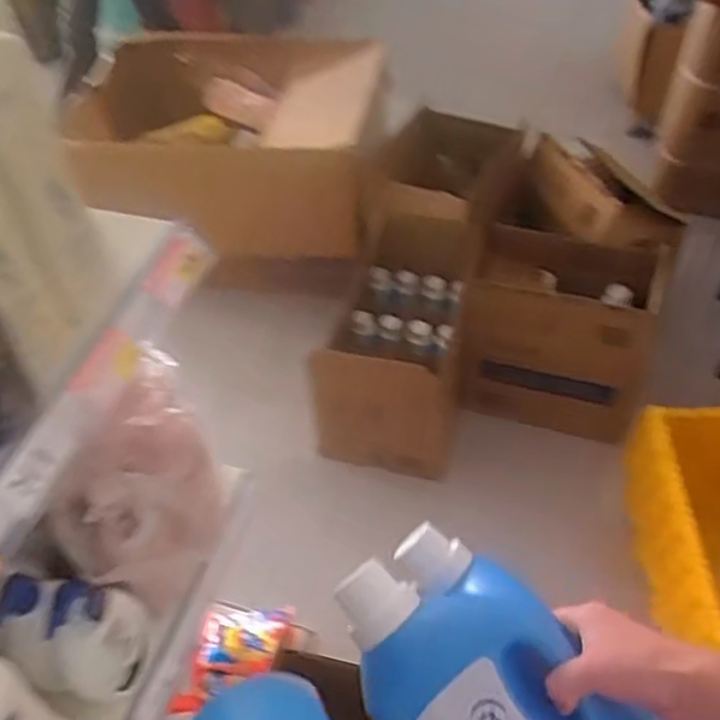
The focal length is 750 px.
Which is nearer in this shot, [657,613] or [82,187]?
[657,613]

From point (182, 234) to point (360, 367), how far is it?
85.7cm

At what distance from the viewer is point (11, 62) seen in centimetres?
54.5

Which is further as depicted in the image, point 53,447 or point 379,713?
point 53,447

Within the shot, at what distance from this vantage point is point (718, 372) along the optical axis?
1.99m

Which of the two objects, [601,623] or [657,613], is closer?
[601,623]

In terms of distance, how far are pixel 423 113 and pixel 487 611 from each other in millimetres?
1776

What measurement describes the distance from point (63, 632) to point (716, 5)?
2014mm

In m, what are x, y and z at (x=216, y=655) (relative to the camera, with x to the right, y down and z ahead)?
(-0.255, 0.524, 1.327)

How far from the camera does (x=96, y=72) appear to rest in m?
2.37

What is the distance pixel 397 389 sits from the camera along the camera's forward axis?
156.8 cm

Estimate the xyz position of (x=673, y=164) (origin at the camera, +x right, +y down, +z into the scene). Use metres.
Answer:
(0.939, -0.586, 2.241)

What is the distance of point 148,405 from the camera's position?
82.7cm

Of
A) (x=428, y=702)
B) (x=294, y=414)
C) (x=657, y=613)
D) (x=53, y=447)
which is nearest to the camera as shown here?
(x=428, y=702)

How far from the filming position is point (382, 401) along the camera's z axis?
1612 mm

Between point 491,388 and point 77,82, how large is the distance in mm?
1577

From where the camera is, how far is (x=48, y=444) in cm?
57.4

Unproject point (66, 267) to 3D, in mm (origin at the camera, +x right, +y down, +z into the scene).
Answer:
(-243, -76, 621)

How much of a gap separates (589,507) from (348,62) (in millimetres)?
1495

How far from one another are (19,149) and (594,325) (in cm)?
129.6

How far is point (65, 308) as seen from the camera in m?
0.63

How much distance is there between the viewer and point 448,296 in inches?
76.99

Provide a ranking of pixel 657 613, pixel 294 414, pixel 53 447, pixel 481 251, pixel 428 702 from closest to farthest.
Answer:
pixel 428 702 < pixel 53 447 < pixel 657 613 < pixel 481 251 < pixel 294 414
